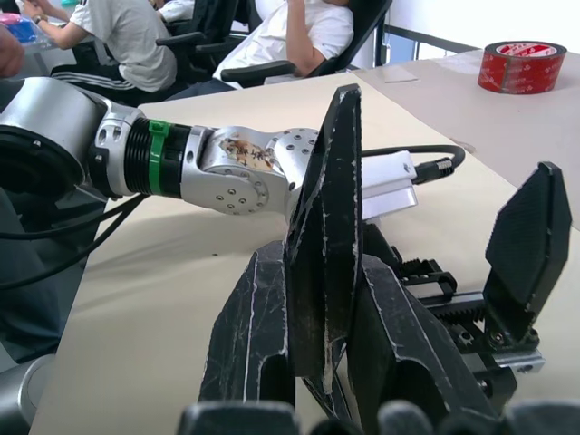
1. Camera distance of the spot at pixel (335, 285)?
Estimated at 7.4 cm.
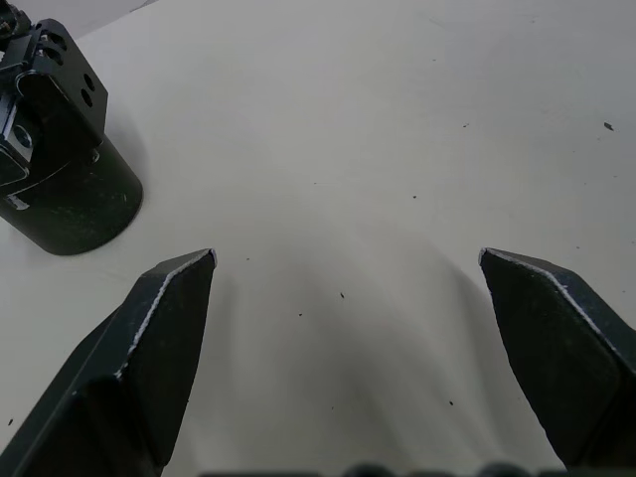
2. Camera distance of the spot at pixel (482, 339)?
Estimated at 10.8 cm.
